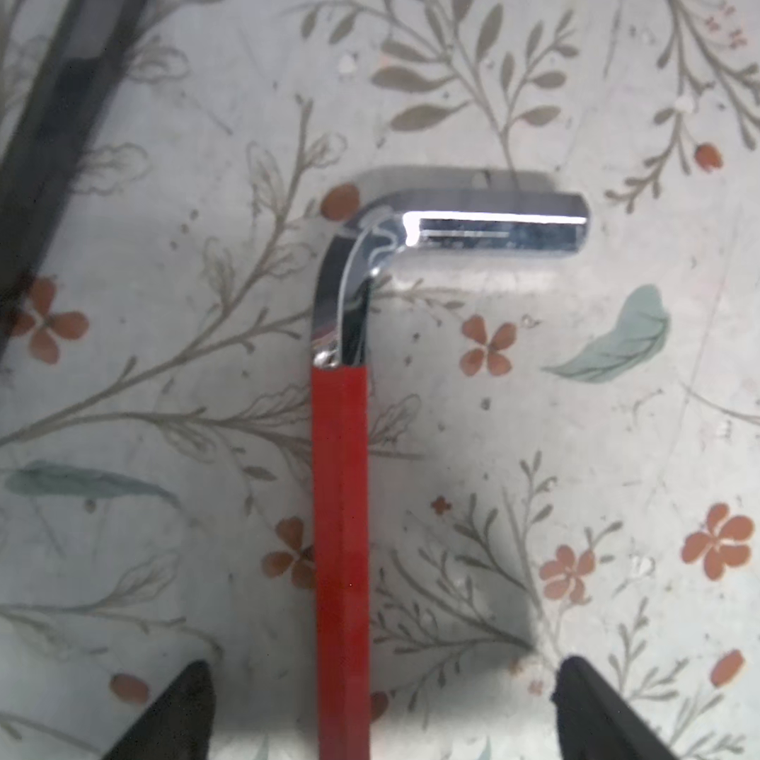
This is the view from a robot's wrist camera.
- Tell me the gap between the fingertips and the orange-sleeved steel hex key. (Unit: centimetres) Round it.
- approx. 8 centimetres
